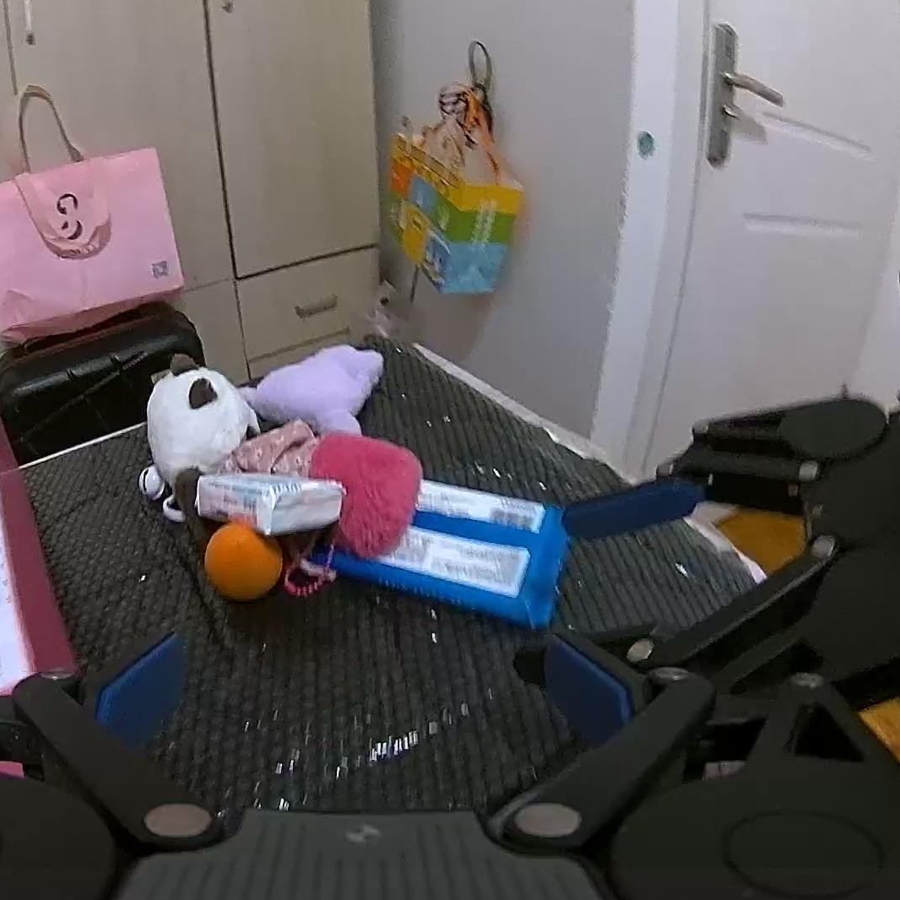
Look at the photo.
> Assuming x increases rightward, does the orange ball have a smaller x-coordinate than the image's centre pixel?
yes
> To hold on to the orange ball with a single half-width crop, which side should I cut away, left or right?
right
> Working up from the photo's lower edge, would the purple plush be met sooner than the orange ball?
no
